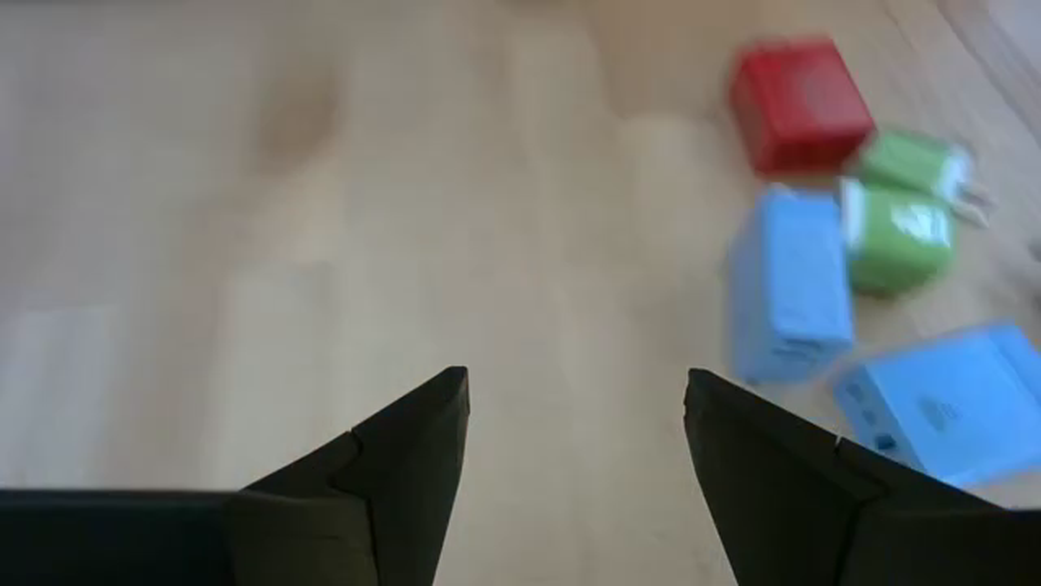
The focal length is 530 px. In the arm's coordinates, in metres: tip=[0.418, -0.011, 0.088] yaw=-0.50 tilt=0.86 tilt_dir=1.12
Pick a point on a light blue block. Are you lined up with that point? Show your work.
Light blue block: pixel (940, 399)
Where the gripper would land, going straight down: (571, 476)
Gap right in the picture: about 0.120 m
Gap up in the picture: about 0.016 m
Picture right, in the arm's axes = (cos(yaw), sin(yaw)) = (cos(-0.50), sin(-0.50)) = (0.878, -0.479)
Picture up, in the arm's axes = (-sin(yaw), cos(yaw)) = (0.479, 0.878)
Move = gap right * picture right + gap up * picture up = 0.120 * (0.878, -0.479) + 0.016 * (0.479, 0.878) = (0.113, -0.043) m
Goal = tip + move = (0.418, -0.011) + (0.113, -0.043) = (0.531, -0.054) m
Length of the move = sqrt(0.113^2 + (-0.043)^2) = 0.121 m
Lined up (within 0.02 m)? 0.121 >= 0.02, so no
